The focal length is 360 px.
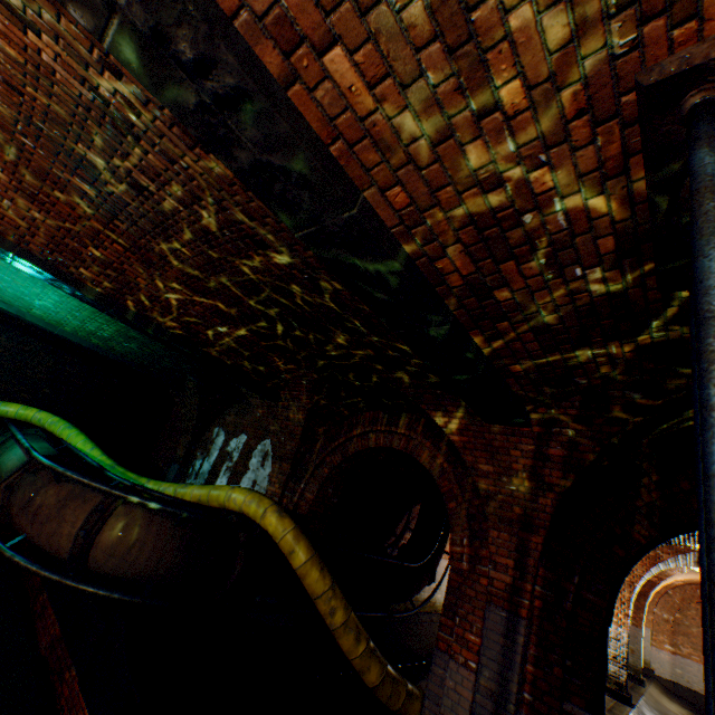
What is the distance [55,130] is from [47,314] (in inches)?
286

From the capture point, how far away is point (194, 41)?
4.94 feet

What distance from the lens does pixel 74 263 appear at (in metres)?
4.84

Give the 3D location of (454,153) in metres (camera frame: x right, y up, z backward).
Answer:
(0.50, 1.06, -1.87)

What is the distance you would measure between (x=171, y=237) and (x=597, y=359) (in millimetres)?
4481

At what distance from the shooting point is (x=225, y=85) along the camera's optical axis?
164cm

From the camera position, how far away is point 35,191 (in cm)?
387

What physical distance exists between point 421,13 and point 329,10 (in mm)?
375

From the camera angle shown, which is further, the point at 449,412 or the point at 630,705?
the point at 630,705

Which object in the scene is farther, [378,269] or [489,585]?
[489,585]

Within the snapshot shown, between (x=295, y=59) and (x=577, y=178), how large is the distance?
1513mm

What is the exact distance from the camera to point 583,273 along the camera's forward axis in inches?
94.9

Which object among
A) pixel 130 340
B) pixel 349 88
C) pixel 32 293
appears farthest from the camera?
pixel 130 340

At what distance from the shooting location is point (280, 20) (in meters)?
1.50

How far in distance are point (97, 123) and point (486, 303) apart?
3239mm

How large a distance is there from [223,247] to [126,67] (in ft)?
6.80

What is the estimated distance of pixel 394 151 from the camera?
1.90 meters

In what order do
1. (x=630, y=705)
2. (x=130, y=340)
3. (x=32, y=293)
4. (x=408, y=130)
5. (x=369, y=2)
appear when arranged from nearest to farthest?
(x=369, y=2) < (x=408, y=130) < (x=32, y=293) < (x=130, y=340) < (x=630, y=705)

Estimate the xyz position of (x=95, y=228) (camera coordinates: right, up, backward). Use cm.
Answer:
(-308, 152, -421)

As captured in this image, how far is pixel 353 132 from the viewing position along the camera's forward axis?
184 cm

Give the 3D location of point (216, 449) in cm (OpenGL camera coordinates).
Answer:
(-414, -270, -1048)

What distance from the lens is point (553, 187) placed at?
194cm

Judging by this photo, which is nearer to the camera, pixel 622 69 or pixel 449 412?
pixel 622 69
